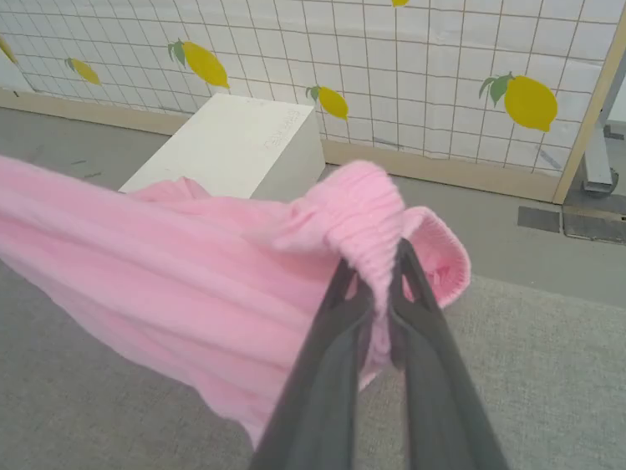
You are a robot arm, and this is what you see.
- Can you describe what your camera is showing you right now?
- My dark gripper is holding a bunched-up piece of pink fabric that stretches off to the left. Behind it are a white box-shaped object on a grey floor and a pale screen with a grid pattern and yellow lemons.
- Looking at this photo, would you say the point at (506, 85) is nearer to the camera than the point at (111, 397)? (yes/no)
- No
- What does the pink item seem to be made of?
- It seems to be made of soft fabric.
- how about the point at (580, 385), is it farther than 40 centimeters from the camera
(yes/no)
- No
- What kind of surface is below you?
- It is a grey floor, with a speckled, carpet-like area nearer to me.
